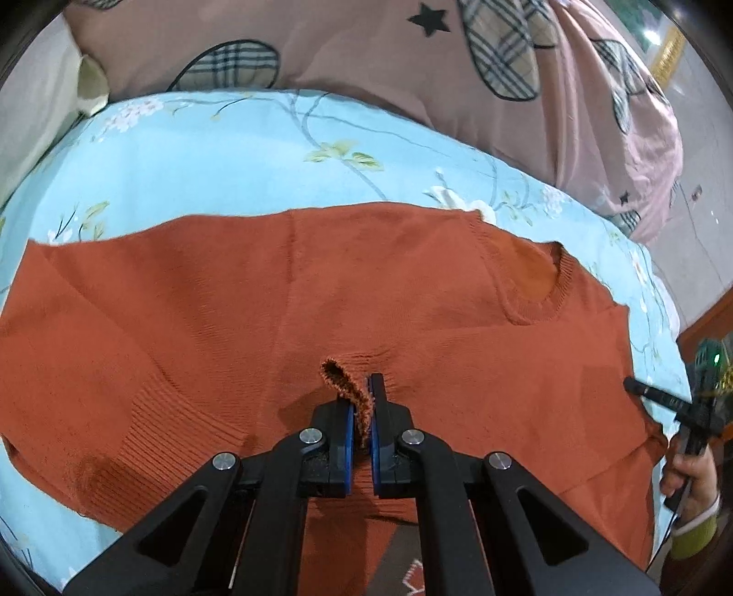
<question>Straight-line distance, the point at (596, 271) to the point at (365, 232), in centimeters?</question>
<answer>Around 36.6 cm.</answer>
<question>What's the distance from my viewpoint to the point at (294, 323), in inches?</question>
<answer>The camera is 5.8 in from the point at (294, 323).</answer>
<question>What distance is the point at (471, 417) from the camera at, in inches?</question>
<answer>I'd say 5.9 in.</answer>
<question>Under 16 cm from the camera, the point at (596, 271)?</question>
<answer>Nope.</answer>
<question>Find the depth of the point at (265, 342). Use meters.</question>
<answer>The camera is 0.140 m from the point at (265, 342).</answer>
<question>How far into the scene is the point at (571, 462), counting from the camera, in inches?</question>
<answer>5.8 in from the camera.</answer>
